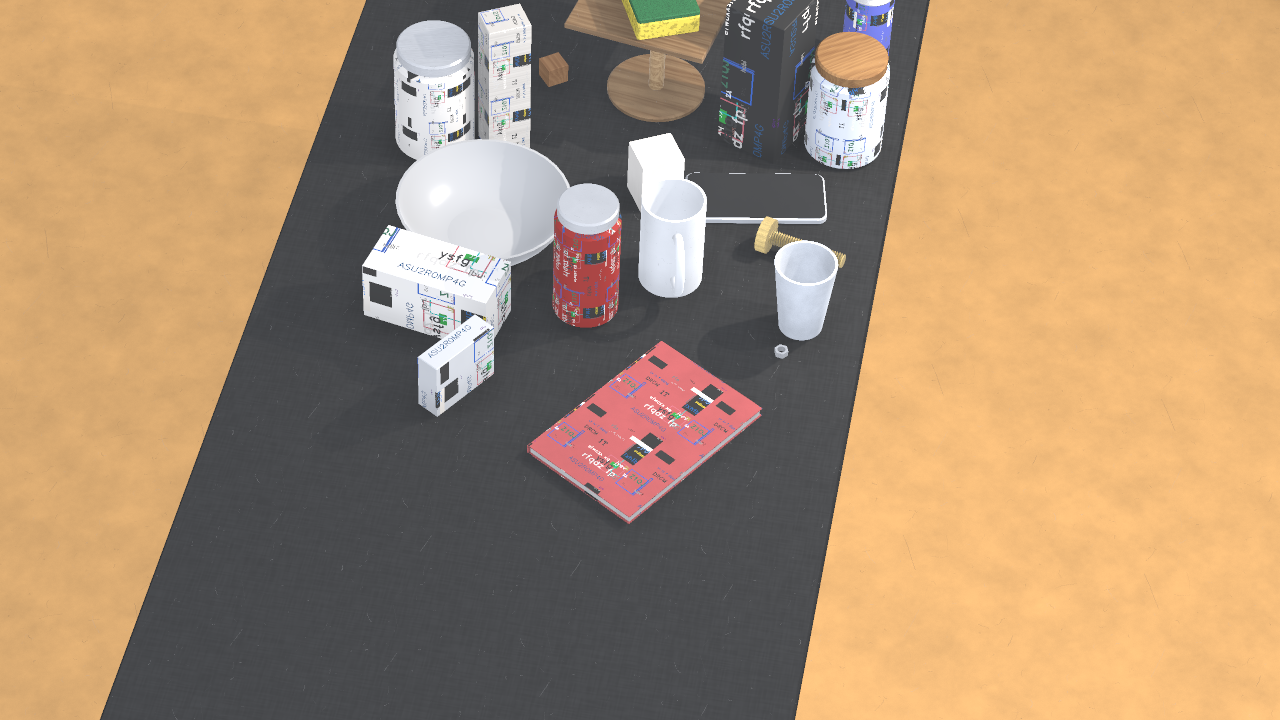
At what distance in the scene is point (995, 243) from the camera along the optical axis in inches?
183.24

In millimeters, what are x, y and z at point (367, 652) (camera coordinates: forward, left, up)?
(3151, 259, -278)

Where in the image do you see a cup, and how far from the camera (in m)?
(804, 287), 3.384 m

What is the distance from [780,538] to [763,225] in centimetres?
40.6

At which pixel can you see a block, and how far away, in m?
(652, 163), 3.537 m

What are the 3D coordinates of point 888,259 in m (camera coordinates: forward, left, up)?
(4.625, -0.347, 0.140)

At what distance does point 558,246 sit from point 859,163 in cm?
41.5

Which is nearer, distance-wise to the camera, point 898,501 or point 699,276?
point 699,276

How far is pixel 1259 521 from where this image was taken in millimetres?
4313

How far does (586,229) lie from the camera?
3.349 meters

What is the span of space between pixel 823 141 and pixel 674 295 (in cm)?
26.5

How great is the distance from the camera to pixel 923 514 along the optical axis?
4302mm

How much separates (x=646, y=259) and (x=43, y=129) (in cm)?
156.3

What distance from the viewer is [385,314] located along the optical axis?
3.445 meters

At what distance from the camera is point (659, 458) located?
10.889 ft

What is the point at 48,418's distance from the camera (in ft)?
14.331

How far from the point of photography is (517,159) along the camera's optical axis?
357.2cm

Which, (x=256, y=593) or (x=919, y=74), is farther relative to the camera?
(x=919, y=74)

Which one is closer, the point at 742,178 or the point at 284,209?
the point at 742,178
